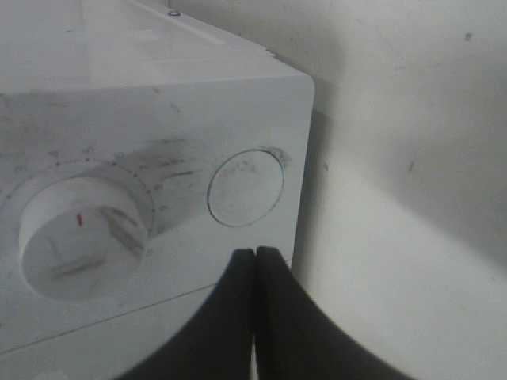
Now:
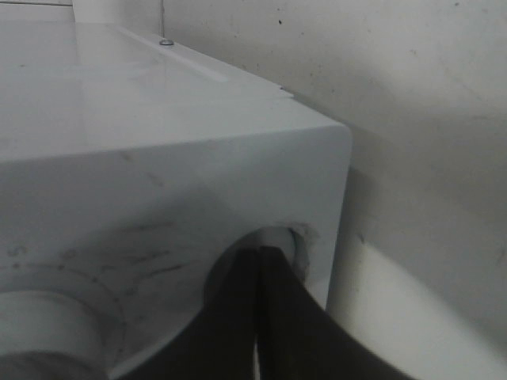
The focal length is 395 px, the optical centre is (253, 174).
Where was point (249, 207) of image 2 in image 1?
[239, 132]
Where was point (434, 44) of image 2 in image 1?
[373, 15]
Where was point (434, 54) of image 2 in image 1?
[373, 23]
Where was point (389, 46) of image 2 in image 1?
[344, 17]
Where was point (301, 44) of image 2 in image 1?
[283, 15]
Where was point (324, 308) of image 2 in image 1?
[296, 217]
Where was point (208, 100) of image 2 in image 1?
[209, 57]
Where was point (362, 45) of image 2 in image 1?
[327, 16]
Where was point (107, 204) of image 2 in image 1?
[143, 123]
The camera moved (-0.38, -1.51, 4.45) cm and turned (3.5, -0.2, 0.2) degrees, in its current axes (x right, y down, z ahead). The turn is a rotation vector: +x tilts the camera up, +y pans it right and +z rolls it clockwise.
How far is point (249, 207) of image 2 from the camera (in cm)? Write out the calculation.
In image 1: (239, 132)
Lens distortion: small
With the camera's turn undone = (239, 132) rotated by (-3.5, 0.2, -0.2) degrees = (240, 156)
Shift in y = 156 - 207 = -51 px
Pixels from centre = 156 - 174 = -18 px
Depth = (focal length · move down - pixels from centre · move ahead) / shift = (395 · (-1.51) - (-18) · 4.45) / (-51) = (-596.45 - (-80.1)) / (-51) = -516.35 / (-51) = 10.1 cm
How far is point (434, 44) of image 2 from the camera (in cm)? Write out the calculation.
In image 1: (373, 15)
Lens distortion: small
With the camera's turn undone = (373, 15) rotated by (-3.5, 0.2, -0.2) degrees = (371, 42)
Shift in x = 371 - 434 = -63 px
Pixels from centre = 371 - 253 = 118 px
Depth = (focal length · move right - pixels from centre · move ahead) / shift = (395 · (-0.38) - 118 · 4.45) / (-63) = (-150.1 - 525.1) / (-63) = -675.2 / (-63) = 10.7 cm
